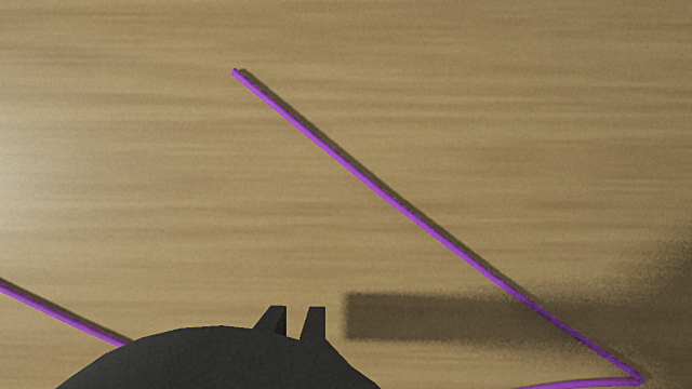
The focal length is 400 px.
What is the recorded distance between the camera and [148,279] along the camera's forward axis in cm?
16.8

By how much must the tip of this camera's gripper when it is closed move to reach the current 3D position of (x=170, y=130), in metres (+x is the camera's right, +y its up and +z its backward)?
(-0.054, 0.079, -0.013)

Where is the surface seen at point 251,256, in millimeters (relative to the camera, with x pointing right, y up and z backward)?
(-40, -26, -167)

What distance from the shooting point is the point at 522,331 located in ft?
0.546

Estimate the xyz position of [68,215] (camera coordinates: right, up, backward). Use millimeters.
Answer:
(-117, -9, -167)

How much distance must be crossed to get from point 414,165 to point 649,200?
0.097 meters

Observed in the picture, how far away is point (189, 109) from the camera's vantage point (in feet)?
0.535

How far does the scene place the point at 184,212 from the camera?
6.53 inches

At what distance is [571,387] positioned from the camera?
16.4 centimetres

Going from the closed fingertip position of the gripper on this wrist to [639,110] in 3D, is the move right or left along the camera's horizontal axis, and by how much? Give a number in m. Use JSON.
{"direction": "right", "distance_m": 0.137}

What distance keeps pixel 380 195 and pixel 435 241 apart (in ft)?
0.100

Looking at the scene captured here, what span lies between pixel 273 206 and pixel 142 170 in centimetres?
5.7

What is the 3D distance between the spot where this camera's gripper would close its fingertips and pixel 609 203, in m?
0.136

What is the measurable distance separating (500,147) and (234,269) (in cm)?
12.2

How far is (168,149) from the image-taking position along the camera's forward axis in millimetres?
164

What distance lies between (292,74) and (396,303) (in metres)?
0.105

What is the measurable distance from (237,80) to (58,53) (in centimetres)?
7.4

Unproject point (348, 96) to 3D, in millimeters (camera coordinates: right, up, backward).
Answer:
(1, 40, -162)

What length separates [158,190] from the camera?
6.52 inches

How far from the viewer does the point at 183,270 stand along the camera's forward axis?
6.60 inches

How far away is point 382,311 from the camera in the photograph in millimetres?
167
